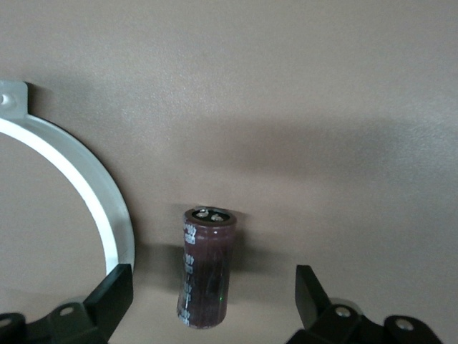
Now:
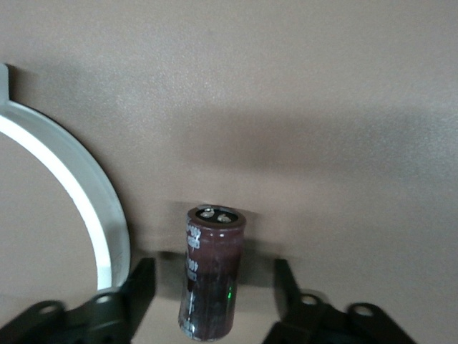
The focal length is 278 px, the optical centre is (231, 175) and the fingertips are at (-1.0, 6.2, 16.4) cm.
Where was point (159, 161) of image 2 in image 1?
[160, 167]
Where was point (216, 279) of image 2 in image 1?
[210, 271]
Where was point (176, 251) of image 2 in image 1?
[175, 247]
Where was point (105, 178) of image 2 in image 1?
[112, 182]
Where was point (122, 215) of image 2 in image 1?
[127, 216]
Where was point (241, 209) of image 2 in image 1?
[233, 210]
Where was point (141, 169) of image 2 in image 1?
[143, 175]
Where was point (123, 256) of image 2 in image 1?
[128, 253]
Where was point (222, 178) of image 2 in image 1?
[216, 182]
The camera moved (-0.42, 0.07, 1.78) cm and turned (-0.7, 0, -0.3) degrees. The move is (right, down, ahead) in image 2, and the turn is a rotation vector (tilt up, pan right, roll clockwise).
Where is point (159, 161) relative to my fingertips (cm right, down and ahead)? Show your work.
In image 1: (160, 167)
Lens distortion: small
Corrected for the turn = (160, 167) rotated by (0.7, 0, 0.3) degrees = (160, 163)
Disparity in y = 163 − 161 = 2 px, too small to triangulate
Depth ≈ 14.7 cm
Right of the camera = (x − centre x) × depth ÷ focal length = (159 − 231) × 14.7 ÷ 278 = -3.8 cm
Down from the camera = (y − centre y) × depth ÷ focal length = (161 − 175) × 14.7 ÷ 278 = -0.7 cm
From the fingertips = (right, down, depth) − fingertips = (-3.8, -0.7, 14.7) − (-1.0, 6.2, 16.4) = (-2.8, -6.9, -1.7) cm
Would the fingertips close on that exact spot? no
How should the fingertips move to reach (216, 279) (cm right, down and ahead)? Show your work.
In image 1: (210, 271)
Lens distortion: small
Corrected for the turn = (210, 271) rotated by (0.7, 0, 0.3) degrees = (210, 267)
Disparity in y = 267 − 279 = -12 px
Pixels from centre = 267 − 175 = 92 px
Depth = (focal length × move down − pixels from centre × move ahead) ÷ disparity = (278 × 0.07 − 92 × 1.78) ÷ (-12) = (19.46 − 163.76) ÷ (-12) = -144.3 ÷ (-12) = 12.0 cm
Right of the camera = (x − centre x) × depth ÷ focal length = (216 − 231) × 12.0 ÷ 278 = -0.6 cm
Down from the camera = (y − centre y) × depth ÷ focal length = (279 − 175) × 12.0 ÷ 278 = 4.5 cm
From the fingertips = (right, down, depth) − fingertips = (-0.6, 4.5, 12.0) − (-1.0, 6.2, 16.4) = (0.4, -1.7, -4.4) cm
Would the fingertips close on that exact spot? no
